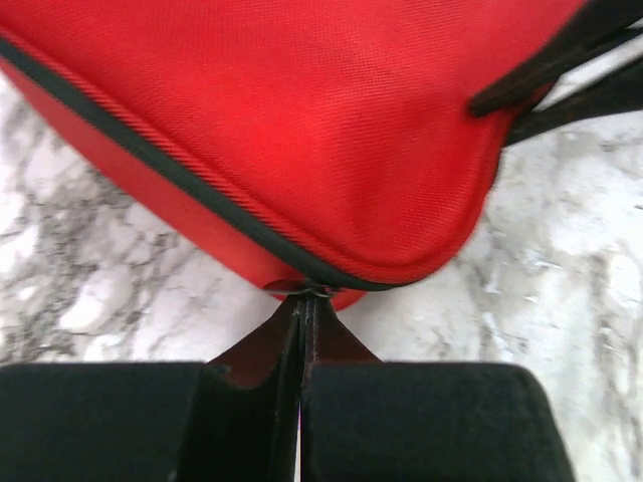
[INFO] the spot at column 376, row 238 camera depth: 0.125 m.
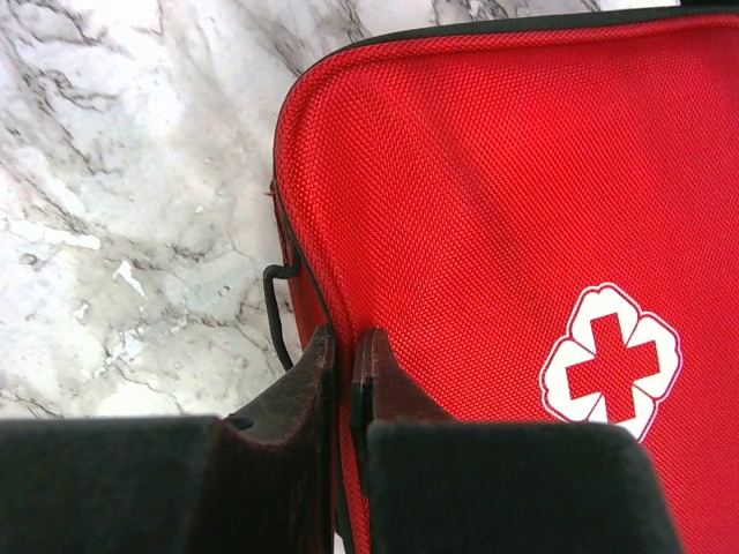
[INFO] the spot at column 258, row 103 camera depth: 0.217 m.
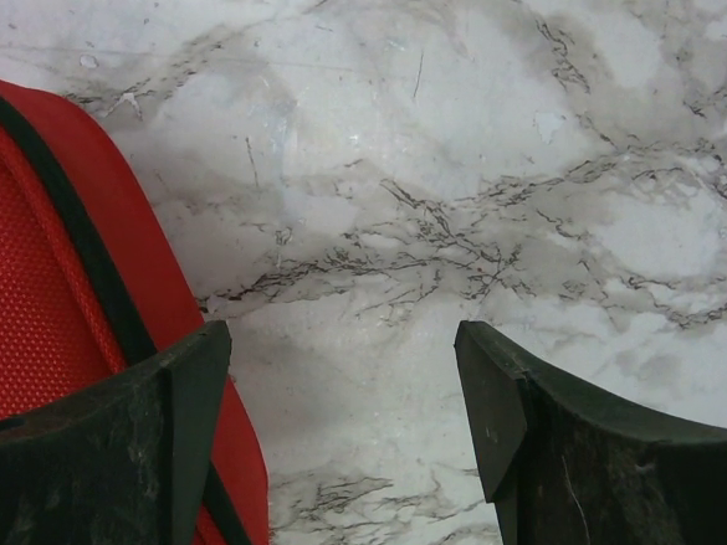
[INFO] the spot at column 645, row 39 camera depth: 0.235 m.
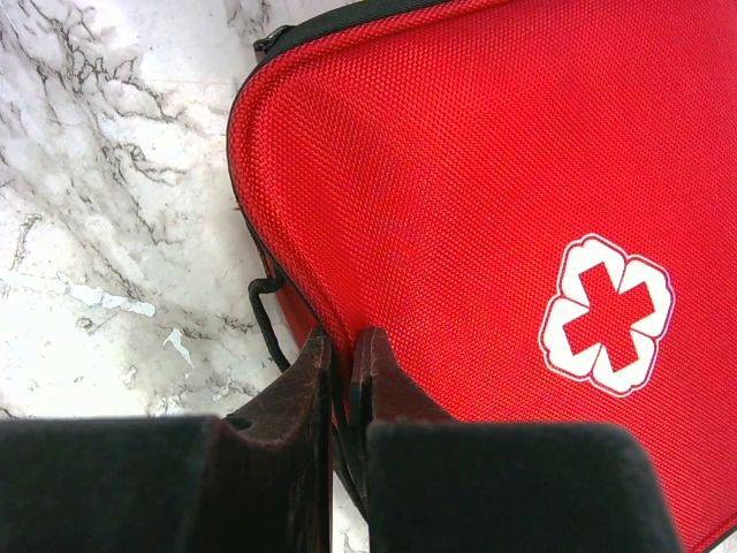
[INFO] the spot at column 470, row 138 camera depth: 0.146 m.
